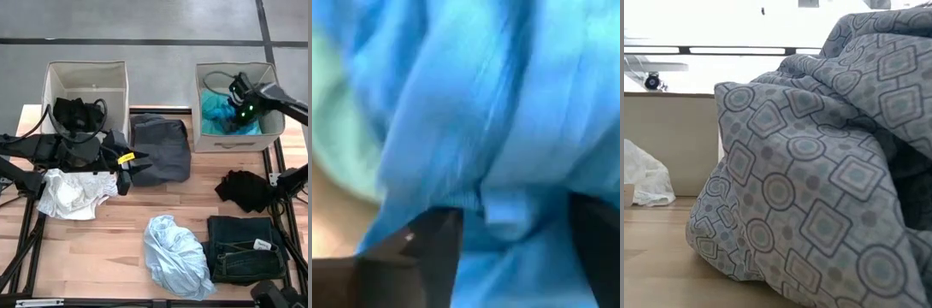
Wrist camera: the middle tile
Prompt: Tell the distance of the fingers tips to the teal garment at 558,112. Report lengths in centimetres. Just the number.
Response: 4.7

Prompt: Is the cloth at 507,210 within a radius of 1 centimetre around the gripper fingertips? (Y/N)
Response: N

